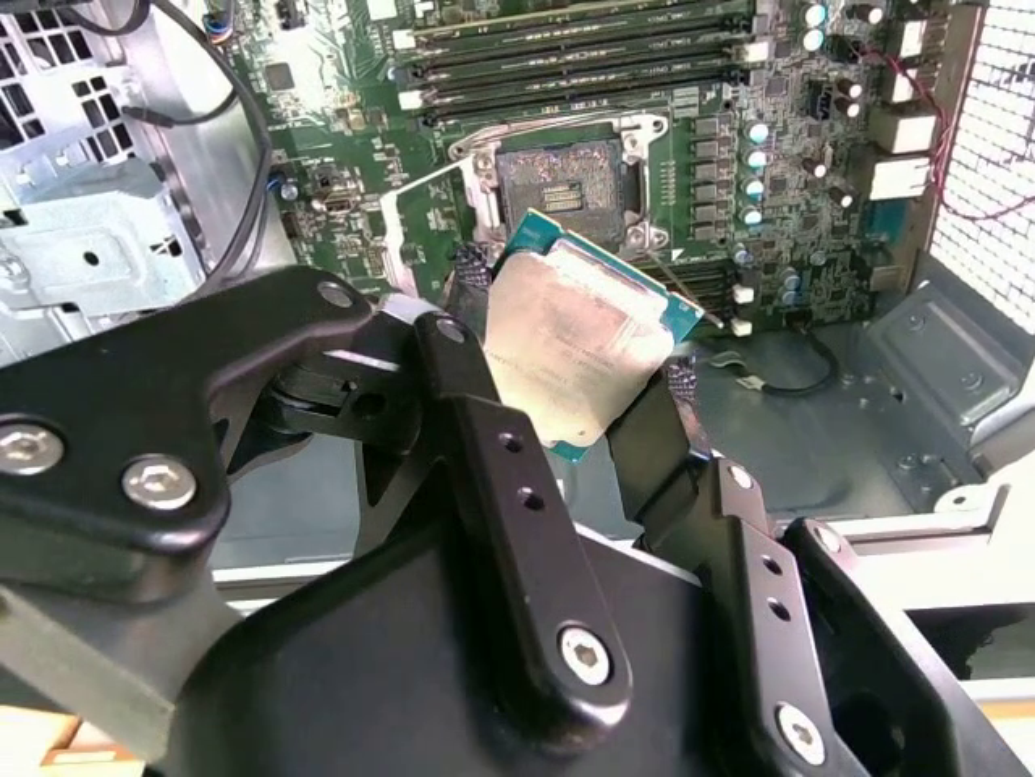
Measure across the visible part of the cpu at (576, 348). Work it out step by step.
True size ≈ 4.0 cm
Edge pixels: (489, 295), (642, 388)
Size in pixels = √((642 − 489)² + (388 − 295)²) = 179 px
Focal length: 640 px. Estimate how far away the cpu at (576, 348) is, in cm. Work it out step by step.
Depth = focal length × true size / size in pixels = 640 × 4.0 / 179 = 14.3 cm
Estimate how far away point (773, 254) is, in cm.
33.0
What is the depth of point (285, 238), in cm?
34.6
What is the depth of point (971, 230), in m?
0.259
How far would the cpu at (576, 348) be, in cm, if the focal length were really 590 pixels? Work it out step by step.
Depth = focal length × true size / size in pixels = 590 × 4.0 / 179 = 13.2 cm
